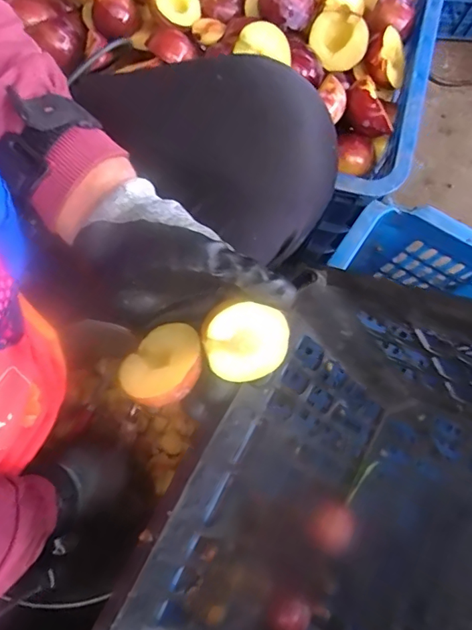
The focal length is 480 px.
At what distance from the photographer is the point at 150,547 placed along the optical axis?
35.3 cm

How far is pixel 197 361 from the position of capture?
0.28 m

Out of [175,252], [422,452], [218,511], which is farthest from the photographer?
[422,452]

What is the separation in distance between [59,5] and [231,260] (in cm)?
40.7

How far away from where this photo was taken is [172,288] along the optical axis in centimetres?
28.1

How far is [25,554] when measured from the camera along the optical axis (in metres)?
0.39

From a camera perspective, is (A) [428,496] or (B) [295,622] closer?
(B) [295,622]

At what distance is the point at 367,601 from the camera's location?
1.568ft

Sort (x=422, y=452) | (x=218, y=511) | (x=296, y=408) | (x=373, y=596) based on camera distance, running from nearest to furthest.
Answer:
1. (x=218, y=511)
2. (x=296, y=408)
3. (x=373, y=596)
4. (x=422, y=452)

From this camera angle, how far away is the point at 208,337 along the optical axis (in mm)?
282

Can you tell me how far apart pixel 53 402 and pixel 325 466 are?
27.7 cm

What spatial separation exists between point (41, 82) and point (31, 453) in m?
0.32

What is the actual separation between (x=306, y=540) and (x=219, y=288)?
0.35 metres

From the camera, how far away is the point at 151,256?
0.898ft

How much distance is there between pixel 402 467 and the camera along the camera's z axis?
0.53 m

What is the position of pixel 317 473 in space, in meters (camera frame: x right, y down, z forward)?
(0.082, 0.161, 0.492)

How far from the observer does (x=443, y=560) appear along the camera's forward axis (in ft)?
1.58

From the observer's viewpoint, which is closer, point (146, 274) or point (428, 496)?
point (146, 274)

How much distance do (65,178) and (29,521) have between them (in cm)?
28.7

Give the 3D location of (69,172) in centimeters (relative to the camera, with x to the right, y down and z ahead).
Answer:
(-9.7, -8.3, 28.1)

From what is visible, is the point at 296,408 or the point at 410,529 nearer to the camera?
the point at 296,408

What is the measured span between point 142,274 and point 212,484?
0.18m

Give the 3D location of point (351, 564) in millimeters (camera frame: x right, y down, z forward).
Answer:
(119, 258, 502)
